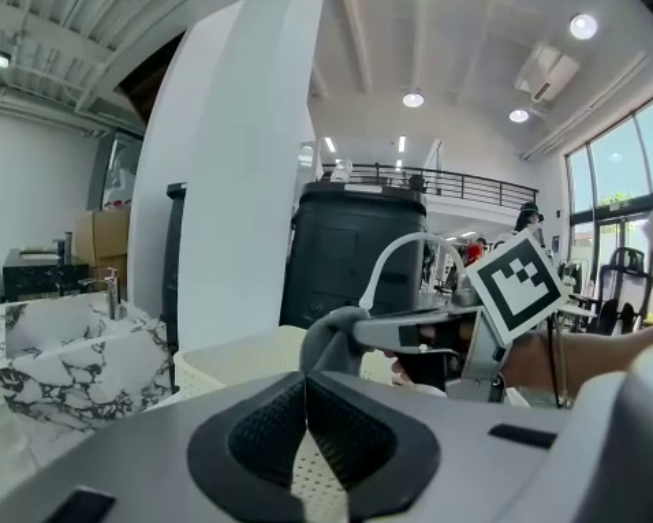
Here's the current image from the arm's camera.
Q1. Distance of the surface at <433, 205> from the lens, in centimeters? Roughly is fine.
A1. 520 cm

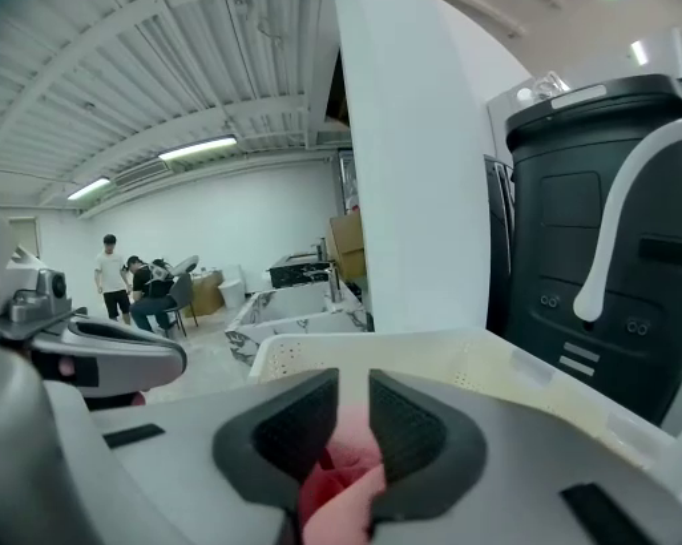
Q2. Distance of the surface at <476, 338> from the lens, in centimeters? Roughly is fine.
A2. 30 cm

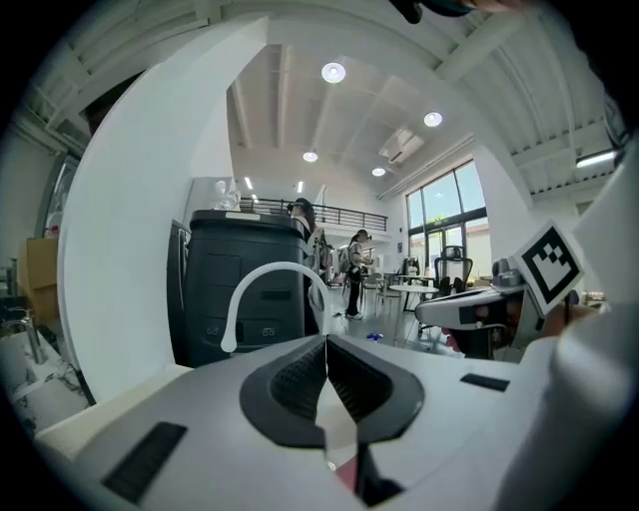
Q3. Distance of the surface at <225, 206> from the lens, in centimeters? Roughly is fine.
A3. 51 cm

